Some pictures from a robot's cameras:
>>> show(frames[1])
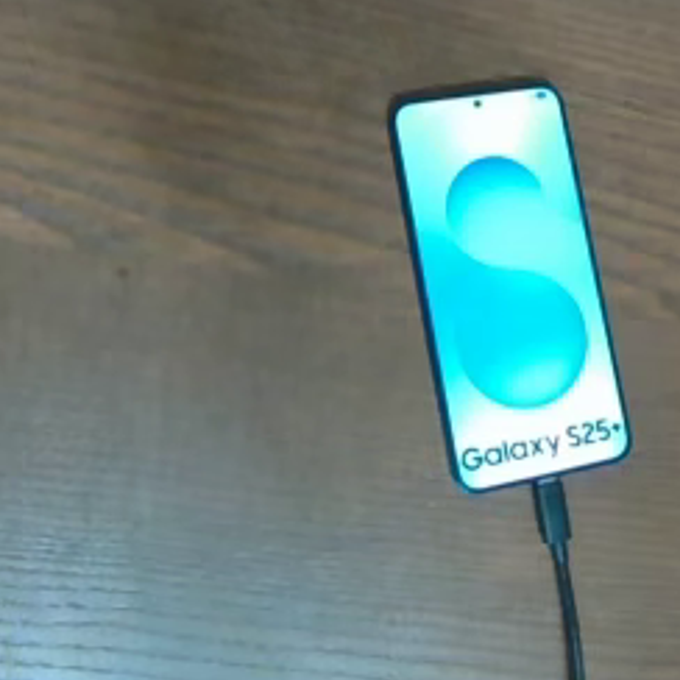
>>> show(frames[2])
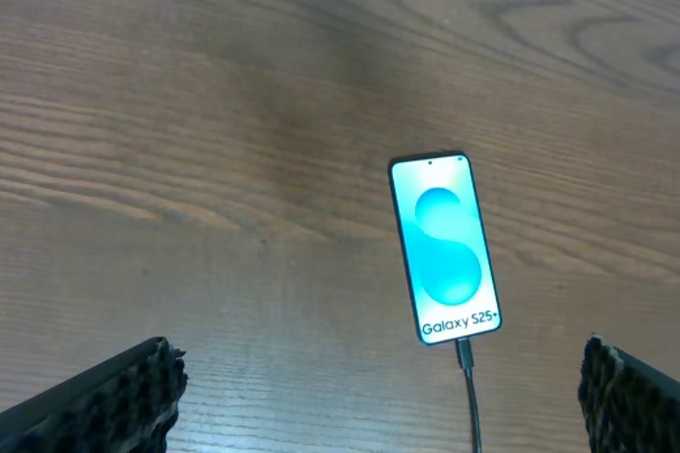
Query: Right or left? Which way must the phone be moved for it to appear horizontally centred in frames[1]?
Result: left
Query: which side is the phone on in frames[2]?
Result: right
